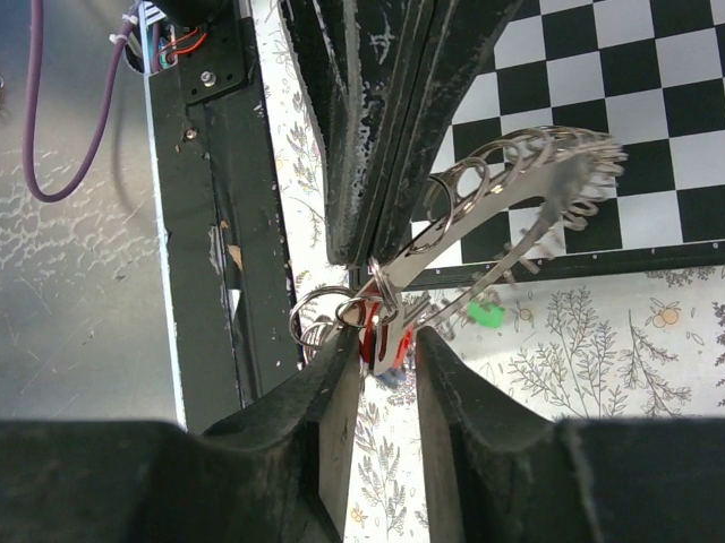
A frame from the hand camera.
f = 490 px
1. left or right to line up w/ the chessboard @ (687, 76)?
Right
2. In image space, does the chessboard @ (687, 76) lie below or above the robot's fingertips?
Above
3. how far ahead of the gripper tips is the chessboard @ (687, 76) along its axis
Approximately 22.6 cm
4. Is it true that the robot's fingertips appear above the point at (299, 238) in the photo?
No
